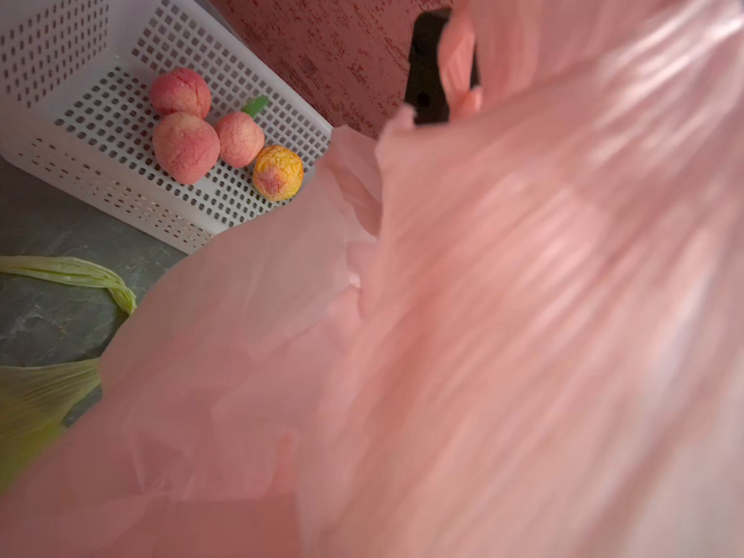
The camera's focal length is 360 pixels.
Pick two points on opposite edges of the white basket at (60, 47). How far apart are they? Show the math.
Physical size ≈ 24.5 cm
Opposite edges: (48, 182), (205, 12)
Apparent size = √((205 - 48)² + (182 - 12)²) = 231 px
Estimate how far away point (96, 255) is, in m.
0.326
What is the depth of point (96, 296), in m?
0.313
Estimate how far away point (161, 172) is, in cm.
40.5
